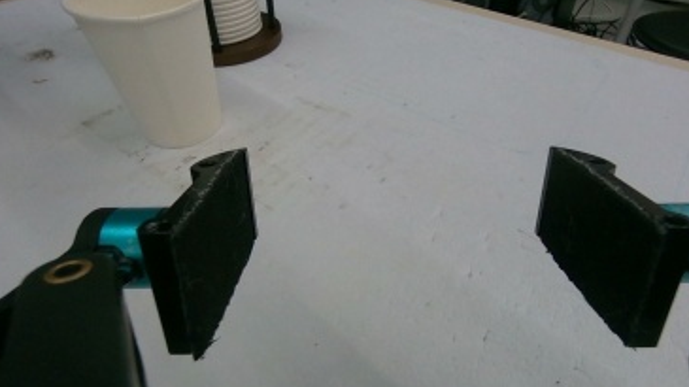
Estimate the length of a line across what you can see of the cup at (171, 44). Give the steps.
True size ≈ 6.5 cm
Endpoints: (114, 80), (207, 22)
Apparent size = sqrt((207 - 114)^2 + (80 - 22)^2) = 110 px
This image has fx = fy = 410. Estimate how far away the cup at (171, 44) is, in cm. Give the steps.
Depth = focal length * true size / apparent size = 410 * 6.5 / 110 = 24.2 cm
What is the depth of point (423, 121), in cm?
29.9
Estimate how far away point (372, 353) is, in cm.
17.5
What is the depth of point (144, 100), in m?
0.252
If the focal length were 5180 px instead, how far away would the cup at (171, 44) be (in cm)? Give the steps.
Depth = focal length * true size / apparent size = 5180 * 6.5 / 110 = 306.1 cm
